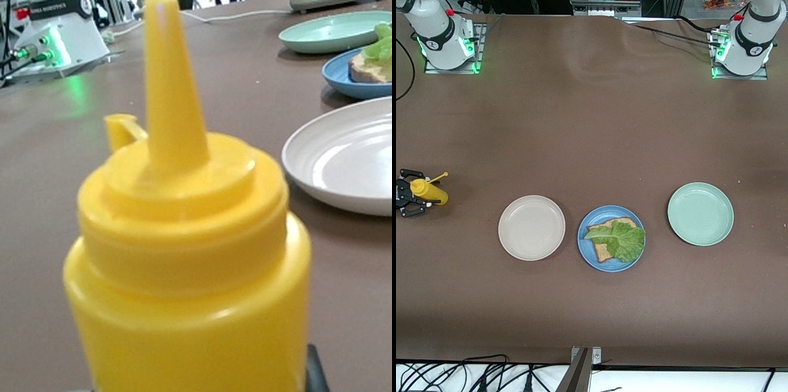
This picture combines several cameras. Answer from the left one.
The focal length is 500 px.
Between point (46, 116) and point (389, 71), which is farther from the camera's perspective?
point (46, 116)

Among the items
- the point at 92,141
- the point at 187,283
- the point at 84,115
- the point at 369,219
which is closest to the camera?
the point at 187,283

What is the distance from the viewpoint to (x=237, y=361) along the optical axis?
0.089 m

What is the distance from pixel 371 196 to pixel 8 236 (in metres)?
0.303

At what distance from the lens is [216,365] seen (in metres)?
0.088

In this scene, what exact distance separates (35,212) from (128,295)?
409mm

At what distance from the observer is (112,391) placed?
0.329 ft

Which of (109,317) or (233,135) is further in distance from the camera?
(233,135)

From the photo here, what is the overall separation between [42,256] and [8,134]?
1.290 ft

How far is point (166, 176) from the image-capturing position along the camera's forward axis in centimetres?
8.7

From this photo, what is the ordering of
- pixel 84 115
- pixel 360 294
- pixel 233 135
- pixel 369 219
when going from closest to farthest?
pixel 360 294 < pixel 369 219 < pixel 233 135 < pixel 84 115

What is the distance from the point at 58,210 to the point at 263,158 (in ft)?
1.314

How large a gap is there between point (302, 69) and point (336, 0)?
0.544 metres

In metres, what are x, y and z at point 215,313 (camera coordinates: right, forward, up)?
(0.003, 0.085, -0.020)

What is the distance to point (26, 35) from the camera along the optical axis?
3.630ft

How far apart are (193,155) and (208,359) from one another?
0.035 metres

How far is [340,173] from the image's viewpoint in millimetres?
392

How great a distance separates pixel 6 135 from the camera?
2.410 ft

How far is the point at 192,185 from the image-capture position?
8.4 centimetres

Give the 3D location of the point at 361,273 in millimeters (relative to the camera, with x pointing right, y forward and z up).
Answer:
(98, 287, -46)

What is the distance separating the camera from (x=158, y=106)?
87 mm

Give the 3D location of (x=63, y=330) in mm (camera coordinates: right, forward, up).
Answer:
(-78, 311, -80)

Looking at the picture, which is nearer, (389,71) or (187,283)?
(187,283)
